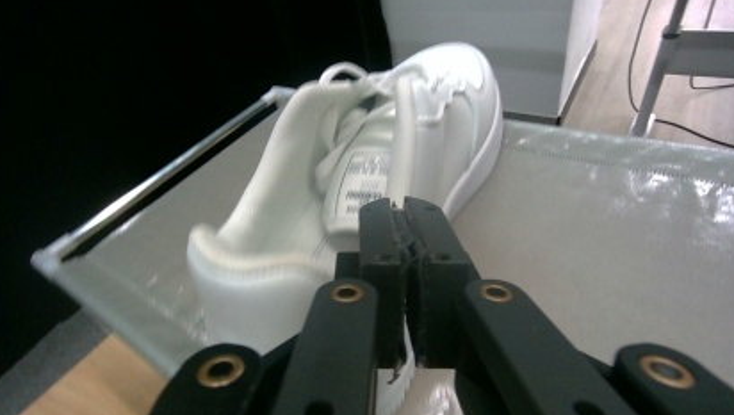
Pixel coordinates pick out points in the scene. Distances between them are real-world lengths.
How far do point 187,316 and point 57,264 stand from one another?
129 mm

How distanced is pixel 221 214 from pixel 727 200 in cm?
31.2

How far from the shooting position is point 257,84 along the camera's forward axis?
1.30 metres

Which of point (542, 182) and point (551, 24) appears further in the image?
point (551, 24)

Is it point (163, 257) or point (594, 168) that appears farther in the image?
point (163, 257)

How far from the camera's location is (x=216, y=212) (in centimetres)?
29.1

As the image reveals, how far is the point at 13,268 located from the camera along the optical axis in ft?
3.12

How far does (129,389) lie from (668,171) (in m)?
0.51

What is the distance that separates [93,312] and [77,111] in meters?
0.90

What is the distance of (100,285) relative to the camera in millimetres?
250

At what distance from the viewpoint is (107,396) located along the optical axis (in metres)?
0.40

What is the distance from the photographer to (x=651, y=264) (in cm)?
19.6

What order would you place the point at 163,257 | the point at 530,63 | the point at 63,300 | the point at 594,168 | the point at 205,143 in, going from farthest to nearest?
the point at 530,63 → the point at 63,300 → the point at 205,143 → the point at 163,257 → the point at 594,168

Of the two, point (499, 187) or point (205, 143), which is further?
point (205, 143)

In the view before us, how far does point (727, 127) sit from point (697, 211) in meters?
1.71

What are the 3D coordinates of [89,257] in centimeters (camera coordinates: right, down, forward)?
(-20.2, 3.6, 27.9)

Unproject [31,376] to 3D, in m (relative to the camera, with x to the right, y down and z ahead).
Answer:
(-0.925, 0.466, 1.055)

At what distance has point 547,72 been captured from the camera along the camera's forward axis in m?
1.48

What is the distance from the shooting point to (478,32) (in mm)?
1511

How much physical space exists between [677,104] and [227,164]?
1913 mm

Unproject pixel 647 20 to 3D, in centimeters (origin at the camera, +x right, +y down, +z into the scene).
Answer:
(156.4, -104.4, 215.3)

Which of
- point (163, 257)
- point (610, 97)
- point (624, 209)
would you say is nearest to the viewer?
point (624, 209)

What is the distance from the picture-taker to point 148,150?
3.536 feet
